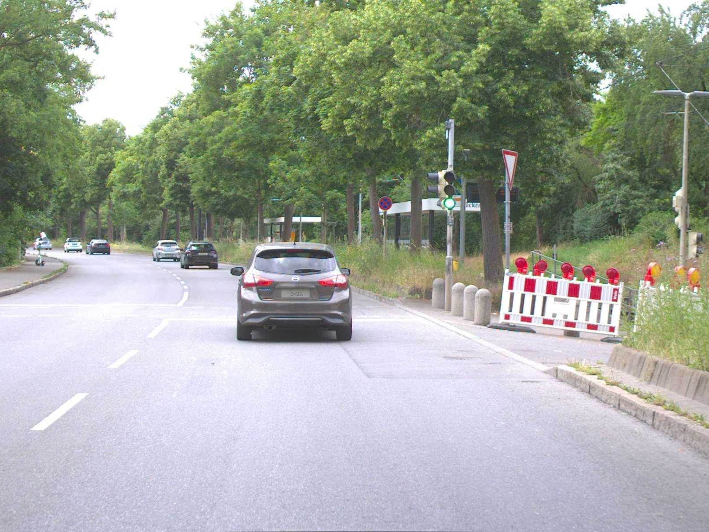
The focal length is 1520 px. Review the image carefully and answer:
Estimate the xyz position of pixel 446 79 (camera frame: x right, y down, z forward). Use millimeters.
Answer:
(2095, -4204, 34491)

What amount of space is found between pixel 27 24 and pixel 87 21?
3105mm

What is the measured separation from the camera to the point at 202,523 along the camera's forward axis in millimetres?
8295

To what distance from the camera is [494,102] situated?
34.6 meters

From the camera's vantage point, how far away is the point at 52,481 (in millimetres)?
9661

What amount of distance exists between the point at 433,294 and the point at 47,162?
3317 cm

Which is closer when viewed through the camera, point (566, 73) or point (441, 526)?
point (441, 526)

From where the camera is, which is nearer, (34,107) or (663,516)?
(663,516)

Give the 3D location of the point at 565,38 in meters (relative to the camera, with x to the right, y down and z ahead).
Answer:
(4.76, -5.11, 34.34)

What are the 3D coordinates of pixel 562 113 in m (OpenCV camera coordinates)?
(5.09, -3.70, 37.12)

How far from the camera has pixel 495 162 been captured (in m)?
35.0

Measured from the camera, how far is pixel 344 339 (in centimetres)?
2352

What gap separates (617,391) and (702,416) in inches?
93.7

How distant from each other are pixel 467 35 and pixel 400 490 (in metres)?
26.4

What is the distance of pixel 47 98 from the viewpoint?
218ft

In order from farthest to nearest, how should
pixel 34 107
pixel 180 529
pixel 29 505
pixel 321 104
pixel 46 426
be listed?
pixel 34 107 → pixel 321 104 → pixel 46 426 → pixel 29 505 → pixel 180 529

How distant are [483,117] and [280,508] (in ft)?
84.3

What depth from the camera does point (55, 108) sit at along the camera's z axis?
6323cm

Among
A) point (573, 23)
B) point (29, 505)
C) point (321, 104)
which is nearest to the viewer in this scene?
point (29, 505)

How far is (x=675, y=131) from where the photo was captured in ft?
201

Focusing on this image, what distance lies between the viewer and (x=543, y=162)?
3480cm

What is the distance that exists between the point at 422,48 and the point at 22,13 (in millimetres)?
31425

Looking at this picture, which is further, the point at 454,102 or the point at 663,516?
the point at 454,102
